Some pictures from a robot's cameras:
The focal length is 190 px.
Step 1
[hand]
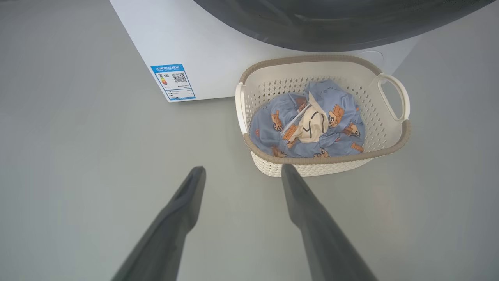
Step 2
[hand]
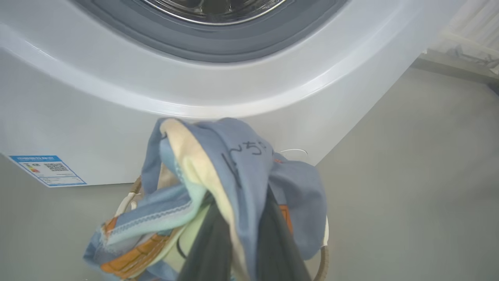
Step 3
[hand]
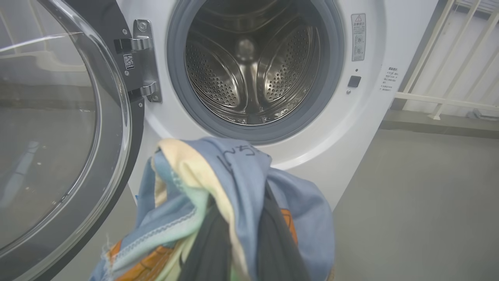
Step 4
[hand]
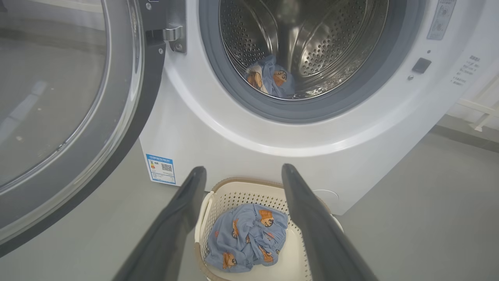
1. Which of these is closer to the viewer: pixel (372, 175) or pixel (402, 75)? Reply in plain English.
Pretty sure it's pixel (402, 75).
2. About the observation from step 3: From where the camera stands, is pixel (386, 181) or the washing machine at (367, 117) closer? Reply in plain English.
I'd say the washing machine at (367, 117).
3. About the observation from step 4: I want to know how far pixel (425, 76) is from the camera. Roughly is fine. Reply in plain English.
Looks like 12 inches.
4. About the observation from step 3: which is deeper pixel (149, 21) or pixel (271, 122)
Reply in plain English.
The more distant is pixel (271, 122).
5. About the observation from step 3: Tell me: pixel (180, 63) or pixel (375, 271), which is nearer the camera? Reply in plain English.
Pixel (180, 63), I think.
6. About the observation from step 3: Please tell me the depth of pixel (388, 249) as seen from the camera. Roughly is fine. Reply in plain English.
22 inches, roughly.
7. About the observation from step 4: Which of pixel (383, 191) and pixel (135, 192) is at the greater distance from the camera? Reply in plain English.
Pixel (383, 191) lies farther out.
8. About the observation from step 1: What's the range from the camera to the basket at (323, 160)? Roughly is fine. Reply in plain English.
Estimated at 11 inches.
